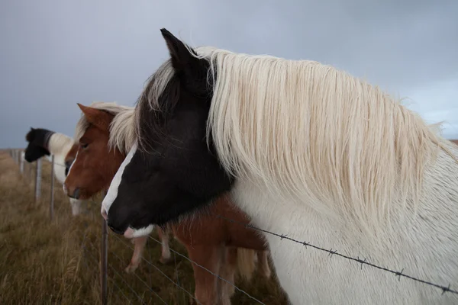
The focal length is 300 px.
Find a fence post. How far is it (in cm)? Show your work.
Position in the image: (52, 190)
Edges: (51, 219), (53, 155)
Apparent span = √((53 - 51)² + (219 - 155)²) = 64 px
Real span ≈ 105.0 cm
Distance = focal length × real span / apparent span = 300 × 105.0 / 64 = 492.2 cm
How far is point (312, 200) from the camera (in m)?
1.038
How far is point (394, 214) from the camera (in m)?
0.981
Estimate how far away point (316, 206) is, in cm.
103.4
